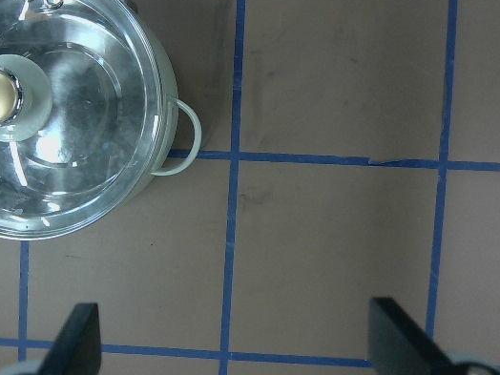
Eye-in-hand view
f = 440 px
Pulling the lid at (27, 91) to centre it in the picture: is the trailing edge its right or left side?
left

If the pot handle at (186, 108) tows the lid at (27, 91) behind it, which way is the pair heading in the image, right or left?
right

